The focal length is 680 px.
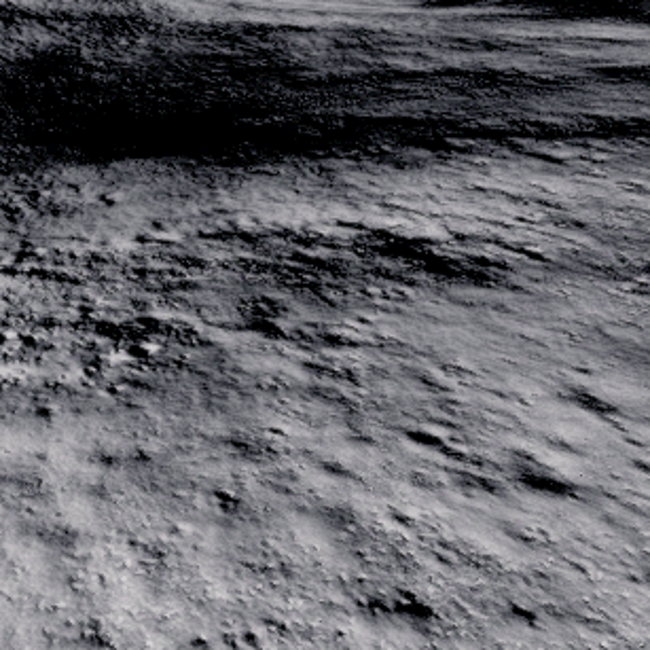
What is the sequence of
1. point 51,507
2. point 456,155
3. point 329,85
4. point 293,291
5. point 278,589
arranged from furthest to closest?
1. point 329,85
2. point 456,155
3. point 293,291
4. point 51,507
5. point 278,589

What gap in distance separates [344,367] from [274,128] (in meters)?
30.3

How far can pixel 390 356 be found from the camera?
1619 cm

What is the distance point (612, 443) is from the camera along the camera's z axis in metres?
12.6

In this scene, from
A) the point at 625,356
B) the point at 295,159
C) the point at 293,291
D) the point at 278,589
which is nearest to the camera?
the point at 278,589

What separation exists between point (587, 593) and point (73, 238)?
24921 mm

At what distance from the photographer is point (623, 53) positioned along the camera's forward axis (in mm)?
56665

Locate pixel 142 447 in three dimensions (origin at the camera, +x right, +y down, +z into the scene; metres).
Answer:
(-3.50, 2.29, 13.13)

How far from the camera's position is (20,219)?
32260 millimetres

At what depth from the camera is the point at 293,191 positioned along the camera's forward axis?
31531mm

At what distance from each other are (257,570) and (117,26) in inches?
3034

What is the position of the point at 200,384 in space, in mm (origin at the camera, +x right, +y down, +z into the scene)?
(-2847, 1276, 15456)

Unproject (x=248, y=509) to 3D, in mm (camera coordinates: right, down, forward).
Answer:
(-1254, 2940, 11282)

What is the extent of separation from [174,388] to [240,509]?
478 centimetres

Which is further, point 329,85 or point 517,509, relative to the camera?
point 329,85

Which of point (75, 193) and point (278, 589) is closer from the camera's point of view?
point (278, 589)

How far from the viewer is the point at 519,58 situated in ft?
186

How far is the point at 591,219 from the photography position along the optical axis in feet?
80.7

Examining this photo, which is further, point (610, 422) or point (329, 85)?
point (329, 85)

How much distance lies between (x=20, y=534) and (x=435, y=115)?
3701 centimetres

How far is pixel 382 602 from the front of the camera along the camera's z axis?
9415 mm

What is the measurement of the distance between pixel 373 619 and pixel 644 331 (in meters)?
11.0

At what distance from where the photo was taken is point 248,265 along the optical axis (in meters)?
23.0
